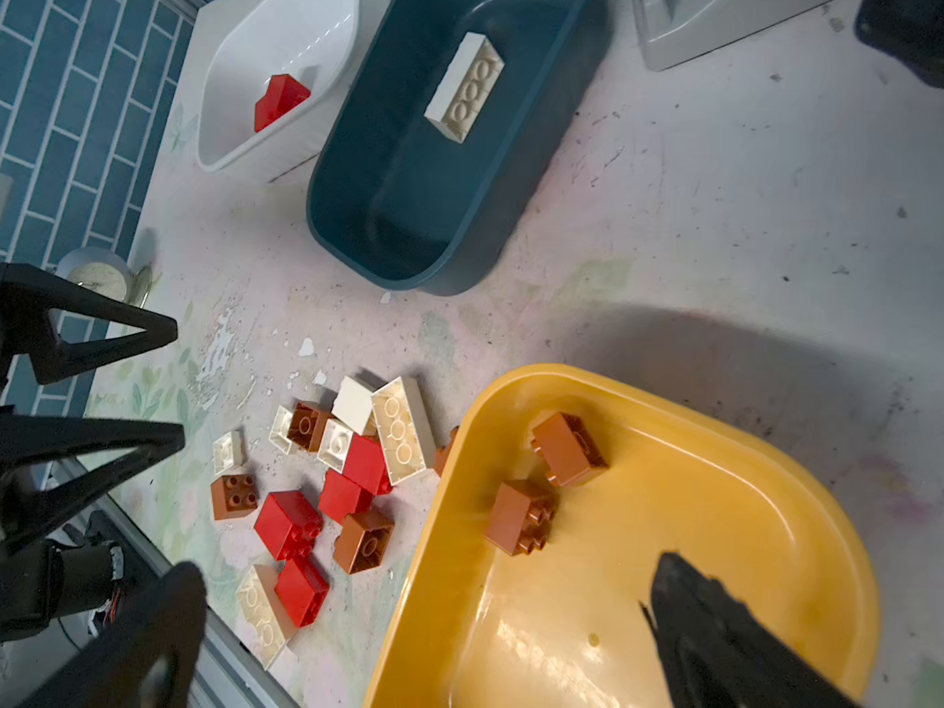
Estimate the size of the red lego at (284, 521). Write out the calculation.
Real span ≈ 5.3 cm
Endpoints: (265, 498), (309, 552)
Apparent span = √((309 − 265)² + (552 − 498)²) = 70 px
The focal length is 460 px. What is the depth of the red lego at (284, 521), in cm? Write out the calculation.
Distance = focal length × real span / apparent span = 460 × 5.3 / 70 = 34.8 cm
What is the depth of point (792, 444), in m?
0.213
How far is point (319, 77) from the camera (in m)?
0.508
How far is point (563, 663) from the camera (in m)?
0.246
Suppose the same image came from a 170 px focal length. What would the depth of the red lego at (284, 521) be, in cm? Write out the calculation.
Distance = focal length × real span / apparent span = 170 × 5.3 / 70 = 12.9 cm
